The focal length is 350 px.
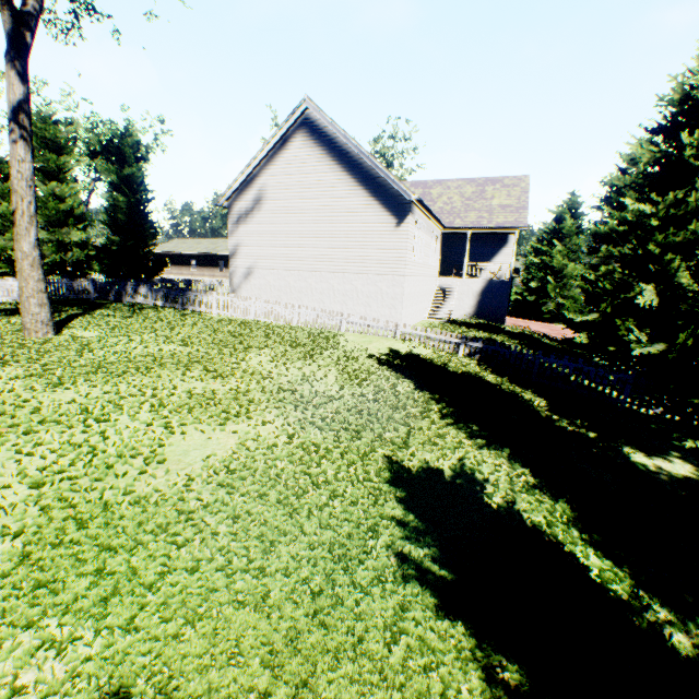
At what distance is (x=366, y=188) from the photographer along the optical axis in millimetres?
16297

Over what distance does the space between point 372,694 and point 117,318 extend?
1778 cm

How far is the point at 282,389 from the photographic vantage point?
8305 mm

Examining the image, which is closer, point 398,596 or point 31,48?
point 398,596

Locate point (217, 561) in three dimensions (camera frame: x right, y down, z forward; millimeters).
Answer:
(-1389, 2241, 3688)

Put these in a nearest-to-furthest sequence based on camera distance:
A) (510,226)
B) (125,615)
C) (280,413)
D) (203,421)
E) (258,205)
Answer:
(125,615)
(203,421)
(280,413)
(258,205)
(510,226)

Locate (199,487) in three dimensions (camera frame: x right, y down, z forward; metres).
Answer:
(-2.05, 1.89, 4.77)

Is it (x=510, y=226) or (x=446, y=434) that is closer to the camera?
(x=446, y=434)

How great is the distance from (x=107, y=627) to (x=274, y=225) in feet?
58.8

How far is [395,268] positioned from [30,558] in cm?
1525

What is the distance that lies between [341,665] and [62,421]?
595cm

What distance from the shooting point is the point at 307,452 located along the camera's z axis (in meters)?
5.95

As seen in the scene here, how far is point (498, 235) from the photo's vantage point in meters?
25.7

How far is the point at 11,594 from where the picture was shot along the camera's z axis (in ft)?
10.1

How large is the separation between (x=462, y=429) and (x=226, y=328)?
10.6 m

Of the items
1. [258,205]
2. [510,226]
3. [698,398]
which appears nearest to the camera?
[698,398]

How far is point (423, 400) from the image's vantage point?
28.8 feet

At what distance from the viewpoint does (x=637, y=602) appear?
14.3 feet

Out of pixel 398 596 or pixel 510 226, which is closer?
pixel 398 596

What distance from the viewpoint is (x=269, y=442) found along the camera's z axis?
6074 mm

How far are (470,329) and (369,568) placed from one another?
15926 millimetres

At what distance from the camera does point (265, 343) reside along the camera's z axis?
1262 cm

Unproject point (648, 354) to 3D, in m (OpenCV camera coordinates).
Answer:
(7.51, 0.12, 8.79)
